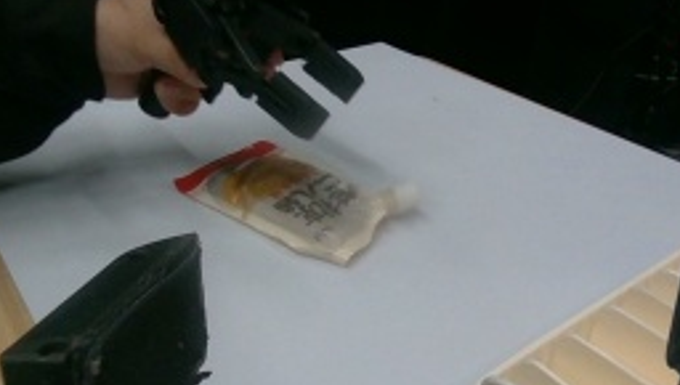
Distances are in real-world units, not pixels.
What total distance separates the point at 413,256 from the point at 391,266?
0.060 feet

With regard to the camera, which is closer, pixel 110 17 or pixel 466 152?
pixel 110 17

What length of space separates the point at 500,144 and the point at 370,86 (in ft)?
0.582

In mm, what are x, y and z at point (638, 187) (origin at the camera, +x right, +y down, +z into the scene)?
(244, -5, 456)

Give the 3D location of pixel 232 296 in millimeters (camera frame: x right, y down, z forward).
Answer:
(-62, 61, 338)

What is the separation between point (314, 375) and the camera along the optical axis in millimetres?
286

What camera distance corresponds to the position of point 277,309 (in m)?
0.329

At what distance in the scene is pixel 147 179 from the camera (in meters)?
0.455

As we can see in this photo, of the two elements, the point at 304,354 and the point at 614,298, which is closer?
the point at 614,298

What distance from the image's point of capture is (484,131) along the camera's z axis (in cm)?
54.4

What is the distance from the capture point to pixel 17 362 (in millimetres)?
63

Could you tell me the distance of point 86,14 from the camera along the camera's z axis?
0.379 meters

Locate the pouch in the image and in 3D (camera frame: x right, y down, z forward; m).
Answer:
[290,203], at (-0.032, 0.008, 0.394)

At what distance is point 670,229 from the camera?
1.320ft

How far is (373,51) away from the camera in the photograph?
0.741 m

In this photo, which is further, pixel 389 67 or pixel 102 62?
pixel 389 67

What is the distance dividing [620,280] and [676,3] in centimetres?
175.9

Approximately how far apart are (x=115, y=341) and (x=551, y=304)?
0.308m
